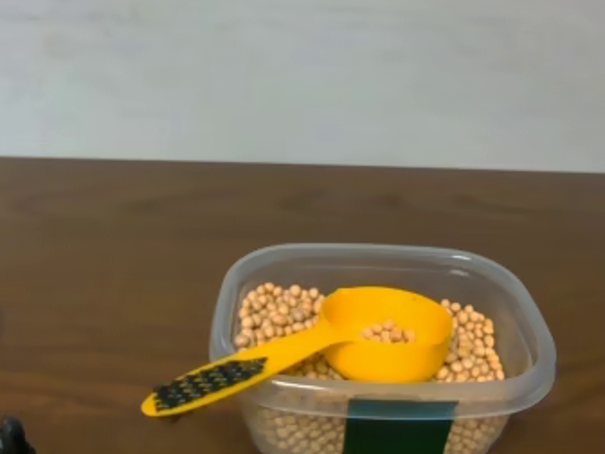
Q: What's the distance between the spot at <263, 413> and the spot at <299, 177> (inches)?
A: approximately 14.2 inches
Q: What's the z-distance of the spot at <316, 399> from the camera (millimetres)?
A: approximately 240 millimetres
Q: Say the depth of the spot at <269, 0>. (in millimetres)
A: approximately 549 millimetres
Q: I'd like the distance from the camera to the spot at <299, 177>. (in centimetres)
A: approximately 59.5 centimetres
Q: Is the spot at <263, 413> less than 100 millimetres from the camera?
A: no
